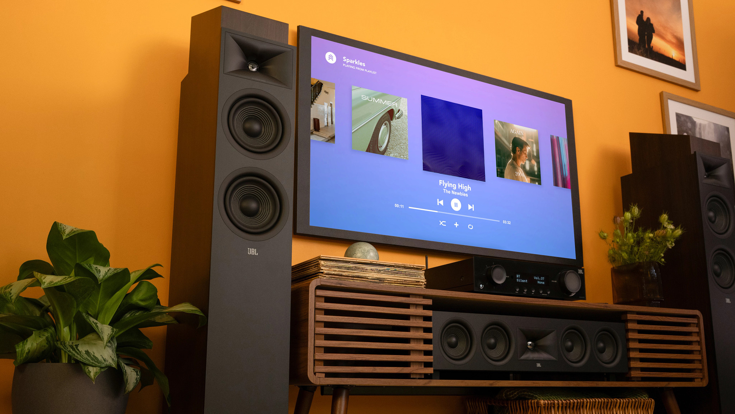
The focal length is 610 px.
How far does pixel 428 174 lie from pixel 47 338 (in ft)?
4.52

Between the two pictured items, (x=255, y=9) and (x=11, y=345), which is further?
(x=255, y=9)

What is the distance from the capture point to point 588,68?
2.84 meters

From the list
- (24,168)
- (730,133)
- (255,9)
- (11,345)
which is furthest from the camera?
(730,133)

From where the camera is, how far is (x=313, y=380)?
140cm

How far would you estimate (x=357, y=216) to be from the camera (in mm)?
2064

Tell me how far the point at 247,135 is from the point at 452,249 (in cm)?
101

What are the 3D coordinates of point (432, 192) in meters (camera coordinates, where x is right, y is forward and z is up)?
(0.24, 2.22, 0.05)

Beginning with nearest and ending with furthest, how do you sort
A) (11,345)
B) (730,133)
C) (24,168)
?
(11,345) < (24,168) < (730,133)

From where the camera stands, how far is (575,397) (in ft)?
6.01

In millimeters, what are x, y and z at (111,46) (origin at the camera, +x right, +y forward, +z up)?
(-768, 1837, 482)

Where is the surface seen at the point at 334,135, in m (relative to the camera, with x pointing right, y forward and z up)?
(-0.11, 2.06, 0.24)

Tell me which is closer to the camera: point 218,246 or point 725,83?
point 218,246

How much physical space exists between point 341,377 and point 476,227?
1.01 m

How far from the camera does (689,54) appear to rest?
315cm

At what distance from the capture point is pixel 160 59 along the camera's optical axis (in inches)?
75.0

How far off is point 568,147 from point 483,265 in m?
1.12

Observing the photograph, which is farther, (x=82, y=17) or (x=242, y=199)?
(x=82, y=17)

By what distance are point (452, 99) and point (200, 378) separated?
147 centimetres

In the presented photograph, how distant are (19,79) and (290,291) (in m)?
0.99

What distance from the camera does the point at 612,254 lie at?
2.30 metres

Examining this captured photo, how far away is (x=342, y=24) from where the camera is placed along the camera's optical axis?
224 cm

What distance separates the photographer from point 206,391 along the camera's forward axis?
1274mm
